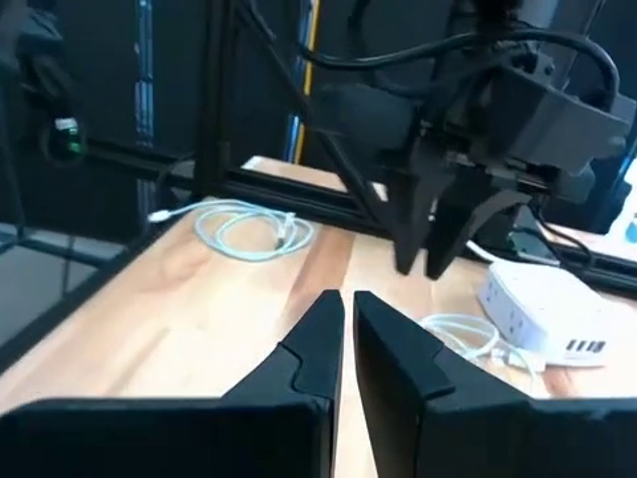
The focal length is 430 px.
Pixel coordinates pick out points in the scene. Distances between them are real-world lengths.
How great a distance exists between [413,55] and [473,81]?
41 millimetres

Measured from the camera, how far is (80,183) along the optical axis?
1767 millimetres

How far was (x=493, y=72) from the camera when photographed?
23.4 centimetres

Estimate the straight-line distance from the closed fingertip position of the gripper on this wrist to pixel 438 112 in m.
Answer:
0.170

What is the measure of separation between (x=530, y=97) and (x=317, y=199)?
15.17 inches

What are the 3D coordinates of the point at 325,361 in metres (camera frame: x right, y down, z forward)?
(0.001, 0.019, 0.068)

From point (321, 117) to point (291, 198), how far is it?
0.330 metres

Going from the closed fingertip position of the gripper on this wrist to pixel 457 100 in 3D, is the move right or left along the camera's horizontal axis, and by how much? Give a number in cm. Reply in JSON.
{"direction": "right", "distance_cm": 6.7}

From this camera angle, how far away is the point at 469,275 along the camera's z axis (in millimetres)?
497

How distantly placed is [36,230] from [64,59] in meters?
1.595

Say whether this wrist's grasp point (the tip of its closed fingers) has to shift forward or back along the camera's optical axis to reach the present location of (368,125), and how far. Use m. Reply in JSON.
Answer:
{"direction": "forward", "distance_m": 0.110}

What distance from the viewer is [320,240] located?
0.513 m

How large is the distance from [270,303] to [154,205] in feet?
0.788

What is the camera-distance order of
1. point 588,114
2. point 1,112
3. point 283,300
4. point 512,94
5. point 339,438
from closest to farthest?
point 588,114, point 512,94, point 339,438, point 283,300, point 1,112

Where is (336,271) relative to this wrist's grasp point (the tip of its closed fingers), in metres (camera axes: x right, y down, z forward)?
(0.009, 0.017, 0.351)

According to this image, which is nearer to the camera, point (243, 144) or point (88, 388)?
point (88, 388)

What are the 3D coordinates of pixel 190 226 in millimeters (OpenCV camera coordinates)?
(-146, -15, 490)

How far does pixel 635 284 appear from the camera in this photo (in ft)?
1.669

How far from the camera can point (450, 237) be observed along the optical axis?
0.283 meters

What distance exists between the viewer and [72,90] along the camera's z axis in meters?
0.581

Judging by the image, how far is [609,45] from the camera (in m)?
1.042

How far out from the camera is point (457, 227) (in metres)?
0.280

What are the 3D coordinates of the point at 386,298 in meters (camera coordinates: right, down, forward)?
(0.069, 0.059, 0.434)

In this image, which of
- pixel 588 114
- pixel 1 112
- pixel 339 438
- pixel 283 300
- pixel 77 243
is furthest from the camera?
pixel 77 243

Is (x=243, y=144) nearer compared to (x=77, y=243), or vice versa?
(x=243, y=144)

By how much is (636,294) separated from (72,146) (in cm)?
75.3

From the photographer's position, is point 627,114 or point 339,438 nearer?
point 627,114
